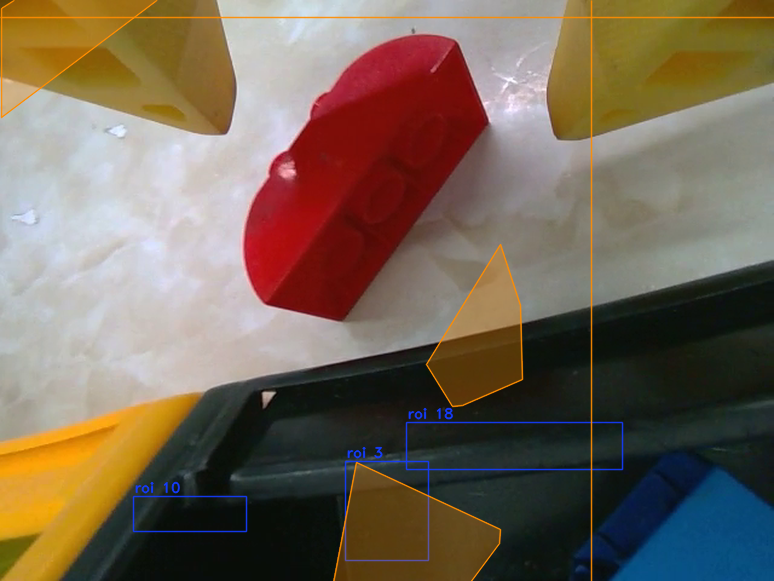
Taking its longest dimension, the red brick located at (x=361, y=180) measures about 64 millimetres.
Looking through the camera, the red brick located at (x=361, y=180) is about 95 millimetres away.
